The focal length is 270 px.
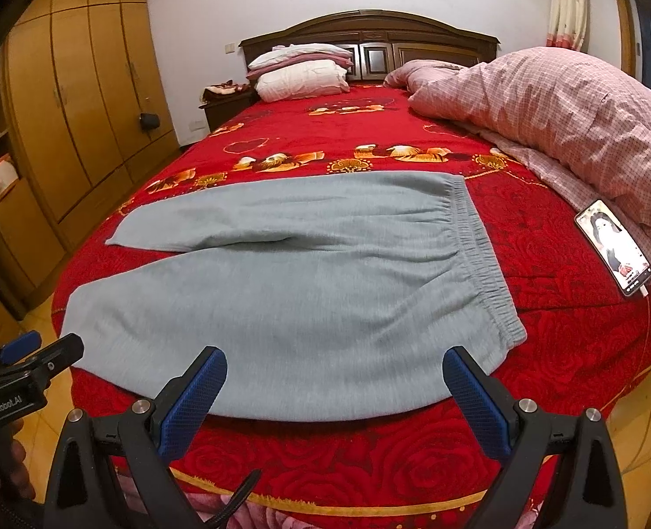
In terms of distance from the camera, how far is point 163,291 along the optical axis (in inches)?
11.35

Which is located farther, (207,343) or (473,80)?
(473,80)

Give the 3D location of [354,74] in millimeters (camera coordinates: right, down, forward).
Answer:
(202, -1447, 1689)

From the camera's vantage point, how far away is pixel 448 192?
345mm

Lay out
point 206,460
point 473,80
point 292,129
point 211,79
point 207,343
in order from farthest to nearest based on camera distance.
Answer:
1. point 211,79
2. point 292,129
3. point 473,80
4. point 207,343
5. point 206,460

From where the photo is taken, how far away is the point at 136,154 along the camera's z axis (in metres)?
1.74

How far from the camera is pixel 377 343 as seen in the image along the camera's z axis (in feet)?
0.71

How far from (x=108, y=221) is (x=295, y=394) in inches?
25.02

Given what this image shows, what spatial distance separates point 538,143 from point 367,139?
0.40m

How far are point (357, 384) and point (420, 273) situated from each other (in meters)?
0.12

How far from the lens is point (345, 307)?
241 millimetres

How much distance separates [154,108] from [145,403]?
109.50 inches

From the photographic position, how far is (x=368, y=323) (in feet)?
0.75

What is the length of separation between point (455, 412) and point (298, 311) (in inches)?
6.43

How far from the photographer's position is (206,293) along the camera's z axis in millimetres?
277

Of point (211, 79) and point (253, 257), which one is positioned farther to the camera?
point (211, 79)

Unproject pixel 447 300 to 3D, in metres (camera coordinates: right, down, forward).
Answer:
(0.109, 0.032, 0.224)

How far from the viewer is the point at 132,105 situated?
1550mm

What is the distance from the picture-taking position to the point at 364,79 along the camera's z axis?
1696 millimetres

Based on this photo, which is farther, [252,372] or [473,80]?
[473,80]

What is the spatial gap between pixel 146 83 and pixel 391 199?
2651 millimetres

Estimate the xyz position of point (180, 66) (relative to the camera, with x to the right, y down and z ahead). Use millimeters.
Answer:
(-1374, -1858, 1755)

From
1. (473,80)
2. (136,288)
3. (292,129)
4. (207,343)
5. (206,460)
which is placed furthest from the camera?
(292,129)
